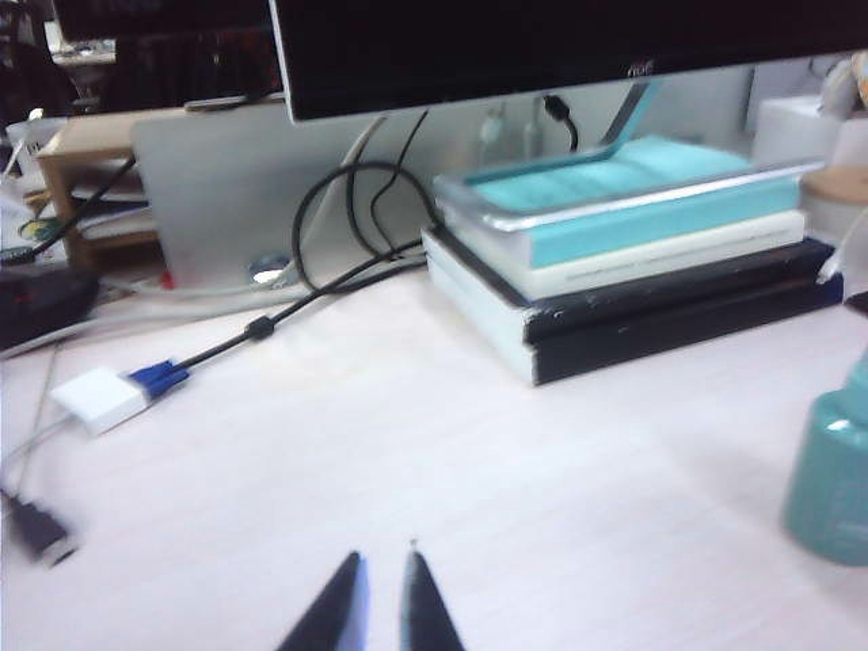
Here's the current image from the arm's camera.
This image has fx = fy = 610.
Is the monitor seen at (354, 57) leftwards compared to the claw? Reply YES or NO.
YES.
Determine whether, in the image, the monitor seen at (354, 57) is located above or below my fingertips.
Above.
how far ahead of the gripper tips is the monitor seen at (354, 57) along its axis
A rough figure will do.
14 inches.
